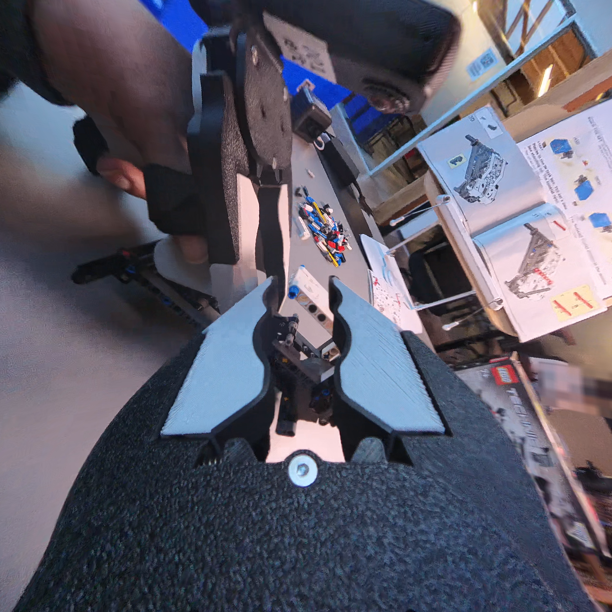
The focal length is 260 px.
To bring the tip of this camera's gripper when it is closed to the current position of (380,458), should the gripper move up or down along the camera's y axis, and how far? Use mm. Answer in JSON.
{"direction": "down", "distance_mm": 48}

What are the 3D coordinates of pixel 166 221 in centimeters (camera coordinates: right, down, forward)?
(-6.5, -4.0, 12.0)

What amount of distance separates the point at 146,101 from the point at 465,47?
4.88 meters

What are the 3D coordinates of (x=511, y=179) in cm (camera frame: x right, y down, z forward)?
(33.2, -20.4, 41.4)

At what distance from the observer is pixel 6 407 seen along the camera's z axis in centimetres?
11.4

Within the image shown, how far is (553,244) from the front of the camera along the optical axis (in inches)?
15.71

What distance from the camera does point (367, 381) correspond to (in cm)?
7.6

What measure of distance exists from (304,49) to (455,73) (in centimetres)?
473.5

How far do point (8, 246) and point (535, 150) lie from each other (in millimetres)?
634

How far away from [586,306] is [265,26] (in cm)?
55.6

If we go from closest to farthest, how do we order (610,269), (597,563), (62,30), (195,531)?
(195,531) → (62,30) → (610,269) → (597,563)

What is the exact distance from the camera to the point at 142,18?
4.36 inches

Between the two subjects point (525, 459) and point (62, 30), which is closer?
point (62, 30)

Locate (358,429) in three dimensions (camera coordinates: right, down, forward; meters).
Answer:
(0.014, 0.034, 0.071)

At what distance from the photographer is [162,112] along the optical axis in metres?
0.11

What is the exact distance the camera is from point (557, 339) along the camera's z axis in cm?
237.1

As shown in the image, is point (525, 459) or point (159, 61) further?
point (525, 459)

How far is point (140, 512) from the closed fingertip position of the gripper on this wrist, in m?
0.12

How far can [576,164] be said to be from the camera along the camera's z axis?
405mm

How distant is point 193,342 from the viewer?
0.294 feet

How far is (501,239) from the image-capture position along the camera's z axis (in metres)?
0.41

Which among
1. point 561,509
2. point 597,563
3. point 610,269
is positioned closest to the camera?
point 561,509

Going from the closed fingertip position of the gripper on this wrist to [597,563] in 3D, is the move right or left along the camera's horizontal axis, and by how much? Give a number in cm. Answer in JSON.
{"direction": "right", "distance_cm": 152.1}

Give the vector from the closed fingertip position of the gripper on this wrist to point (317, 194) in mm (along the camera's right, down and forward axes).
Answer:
(20, -186, 307)

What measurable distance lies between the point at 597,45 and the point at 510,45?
3.316 ft

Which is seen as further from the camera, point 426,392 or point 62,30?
point 62,30

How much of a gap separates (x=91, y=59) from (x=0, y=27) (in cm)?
3.8
